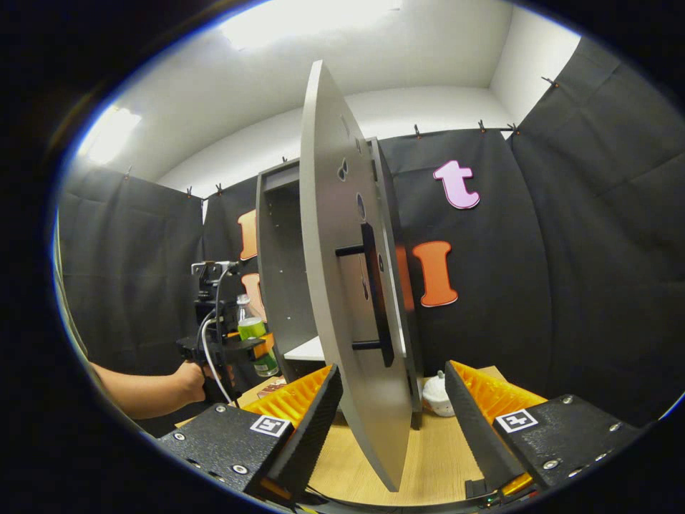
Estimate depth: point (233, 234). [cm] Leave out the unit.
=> 134.0
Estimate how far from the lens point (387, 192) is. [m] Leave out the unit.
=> 0.577
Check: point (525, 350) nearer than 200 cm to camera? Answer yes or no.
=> Yes
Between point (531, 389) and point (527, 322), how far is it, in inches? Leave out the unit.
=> 17.8
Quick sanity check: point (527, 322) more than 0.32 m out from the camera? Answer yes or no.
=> Yes
